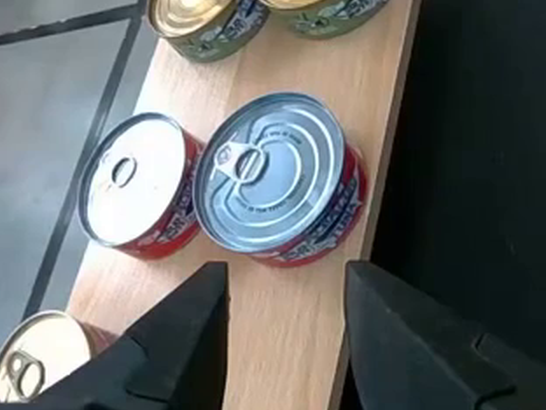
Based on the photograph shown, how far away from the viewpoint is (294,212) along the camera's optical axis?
0.861ft

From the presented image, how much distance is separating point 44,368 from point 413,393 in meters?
0.263

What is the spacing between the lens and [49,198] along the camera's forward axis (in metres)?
1.939

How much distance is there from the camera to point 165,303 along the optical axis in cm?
8.4

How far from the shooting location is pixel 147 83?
0.415m

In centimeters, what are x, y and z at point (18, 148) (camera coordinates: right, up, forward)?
(-100.6, 22.4, 217.7)

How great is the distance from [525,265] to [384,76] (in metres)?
0.120

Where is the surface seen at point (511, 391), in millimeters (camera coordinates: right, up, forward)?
(25, -20, 62)

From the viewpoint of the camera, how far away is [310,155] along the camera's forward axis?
0.889 ft

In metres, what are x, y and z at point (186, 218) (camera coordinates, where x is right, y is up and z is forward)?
(-0.049, -0.007, 0.319)

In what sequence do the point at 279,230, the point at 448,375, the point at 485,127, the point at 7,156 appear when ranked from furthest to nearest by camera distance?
the point at 7,156 > the point at 485,127 > the point at 279,230 > the point at 448,375

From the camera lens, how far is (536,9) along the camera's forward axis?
0.328 m

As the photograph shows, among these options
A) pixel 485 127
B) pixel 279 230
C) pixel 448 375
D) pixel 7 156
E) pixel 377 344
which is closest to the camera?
pixel 448 375

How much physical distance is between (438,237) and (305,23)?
0.470 feet

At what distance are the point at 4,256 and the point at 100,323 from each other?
5.948 feet

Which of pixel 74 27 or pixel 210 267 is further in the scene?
pixel 74 27

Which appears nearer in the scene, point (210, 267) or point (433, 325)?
point (433, 325)

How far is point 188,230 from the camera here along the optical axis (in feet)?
1.066

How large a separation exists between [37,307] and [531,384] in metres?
1.870

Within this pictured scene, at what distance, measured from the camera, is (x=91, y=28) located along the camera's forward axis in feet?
7.326

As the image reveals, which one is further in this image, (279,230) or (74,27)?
(74,27)

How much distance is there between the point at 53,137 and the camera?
2.076m

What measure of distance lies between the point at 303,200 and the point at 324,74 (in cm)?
10.3
